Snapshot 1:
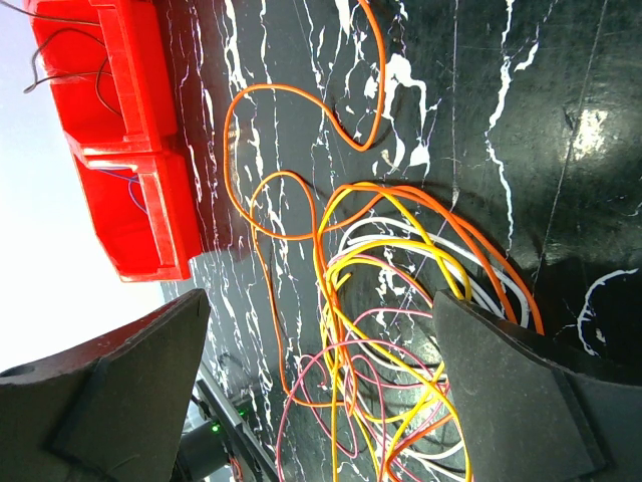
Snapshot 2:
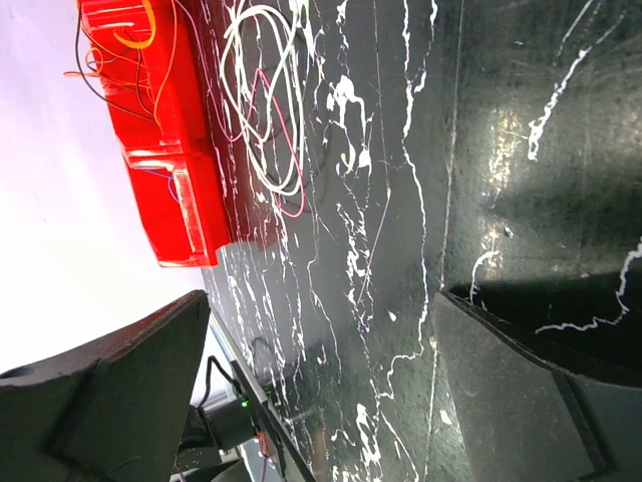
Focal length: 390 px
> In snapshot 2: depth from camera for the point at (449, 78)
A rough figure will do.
~12 centimetres.
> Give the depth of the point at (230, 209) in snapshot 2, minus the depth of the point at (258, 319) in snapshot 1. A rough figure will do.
8 centimetres.
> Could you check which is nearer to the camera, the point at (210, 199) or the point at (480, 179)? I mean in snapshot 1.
The point at (480, 179).
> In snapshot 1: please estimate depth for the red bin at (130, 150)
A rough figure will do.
~32 centimetres.
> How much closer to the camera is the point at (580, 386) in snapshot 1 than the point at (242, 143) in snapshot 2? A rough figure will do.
25 centimetres.
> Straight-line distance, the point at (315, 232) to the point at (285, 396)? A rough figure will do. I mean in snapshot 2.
~26 centimetres.
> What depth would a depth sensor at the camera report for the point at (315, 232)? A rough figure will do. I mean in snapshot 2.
~24 centimetres.
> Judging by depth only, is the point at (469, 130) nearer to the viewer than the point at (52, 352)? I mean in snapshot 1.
Yes.
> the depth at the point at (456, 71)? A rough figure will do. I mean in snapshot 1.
~12 centimetres.
